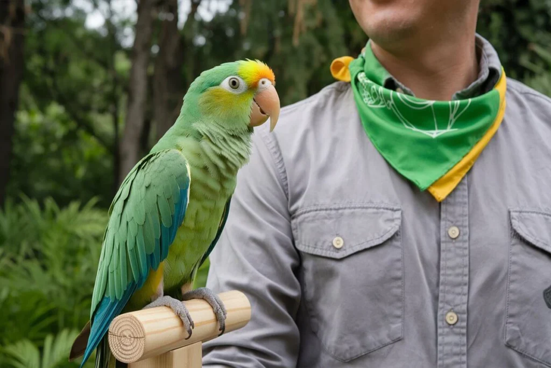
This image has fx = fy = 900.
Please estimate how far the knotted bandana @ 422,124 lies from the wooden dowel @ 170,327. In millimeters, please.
444
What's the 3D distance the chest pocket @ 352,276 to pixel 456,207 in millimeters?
149
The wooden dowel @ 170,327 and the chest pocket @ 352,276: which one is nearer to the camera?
wooden dowel
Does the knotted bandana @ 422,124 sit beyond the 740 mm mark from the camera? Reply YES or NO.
YES.
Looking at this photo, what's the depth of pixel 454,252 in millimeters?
1034
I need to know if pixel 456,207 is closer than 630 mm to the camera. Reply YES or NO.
NO.
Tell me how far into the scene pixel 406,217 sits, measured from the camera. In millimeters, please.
1053
